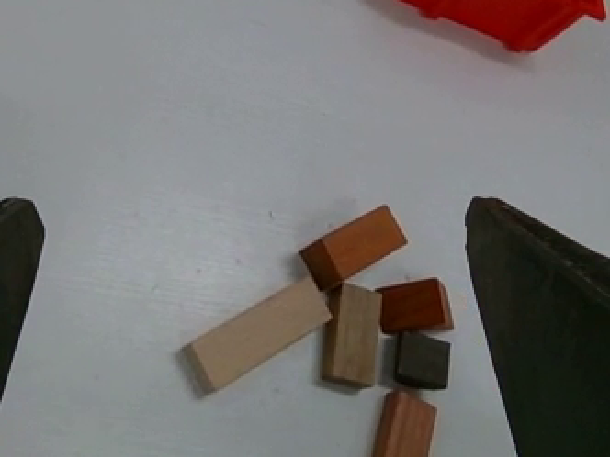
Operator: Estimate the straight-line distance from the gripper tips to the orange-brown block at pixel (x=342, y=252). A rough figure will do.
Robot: About 304mm straight-line.
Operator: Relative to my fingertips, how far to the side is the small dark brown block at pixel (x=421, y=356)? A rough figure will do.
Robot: Probably 97mm to the right.
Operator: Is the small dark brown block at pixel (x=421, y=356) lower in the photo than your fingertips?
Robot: Yes.
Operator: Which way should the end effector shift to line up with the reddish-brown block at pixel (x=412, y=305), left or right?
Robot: Right, as far as I can tell.
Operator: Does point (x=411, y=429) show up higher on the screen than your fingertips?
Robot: No.
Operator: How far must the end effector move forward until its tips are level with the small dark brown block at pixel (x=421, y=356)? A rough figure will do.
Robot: 93mm more.
